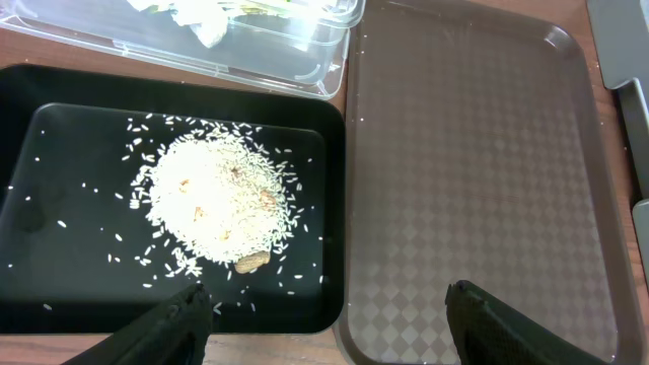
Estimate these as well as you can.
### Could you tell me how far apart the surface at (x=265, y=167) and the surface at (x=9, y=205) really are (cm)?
about 19.5 cm

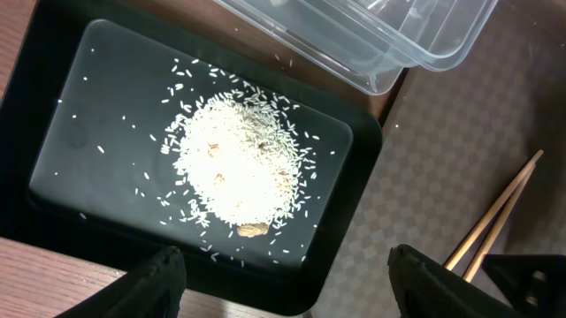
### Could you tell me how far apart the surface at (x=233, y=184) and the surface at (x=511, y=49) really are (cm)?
about 31.2 cm

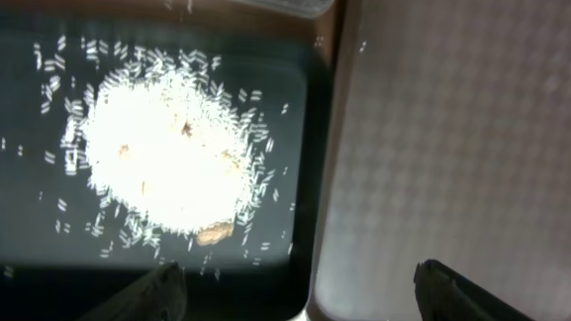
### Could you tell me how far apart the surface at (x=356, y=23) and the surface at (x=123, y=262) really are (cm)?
about 24.1 cm

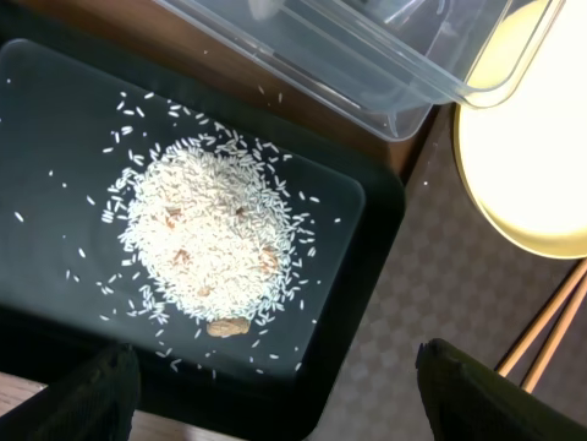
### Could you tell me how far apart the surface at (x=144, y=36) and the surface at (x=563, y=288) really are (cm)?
about 35.6 cm

